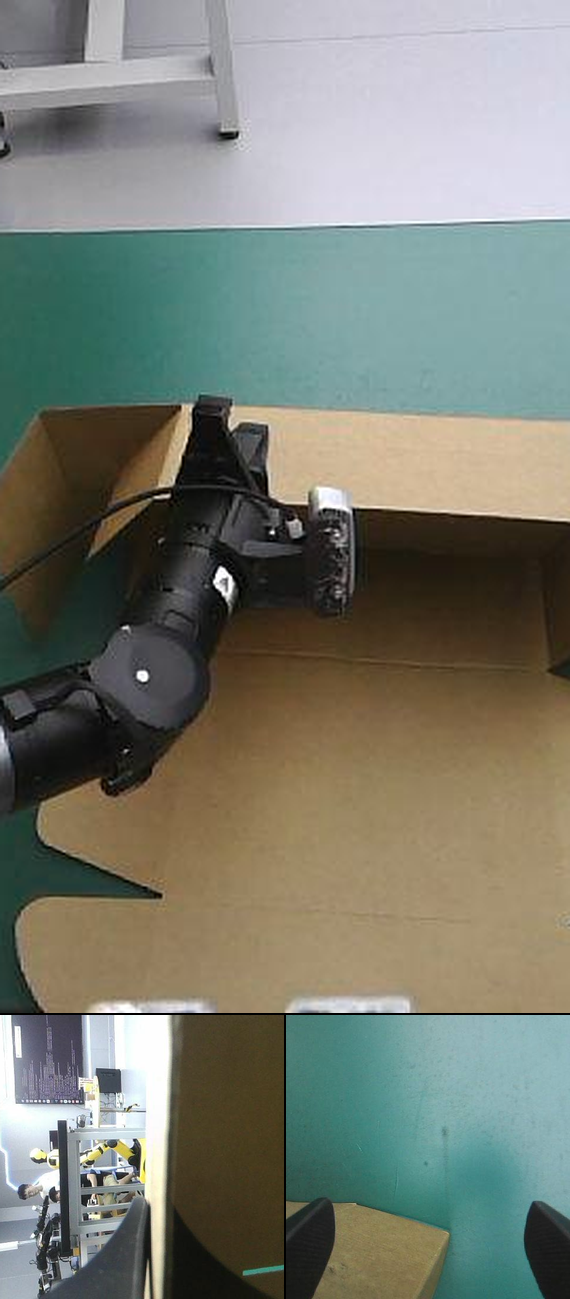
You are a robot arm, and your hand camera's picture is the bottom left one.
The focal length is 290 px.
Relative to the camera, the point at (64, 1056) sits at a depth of 16 feet.
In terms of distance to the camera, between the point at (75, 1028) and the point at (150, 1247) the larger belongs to the point at (75, 1028).
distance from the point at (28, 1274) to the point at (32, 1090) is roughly 9 feet
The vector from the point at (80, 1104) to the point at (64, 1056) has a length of 3 feet.
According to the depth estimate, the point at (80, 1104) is 17 feet from the camera.
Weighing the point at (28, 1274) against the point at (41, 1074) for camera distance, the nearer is the point at (28, 1274).
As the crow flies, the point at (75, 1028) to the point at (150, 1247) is 17 feet.
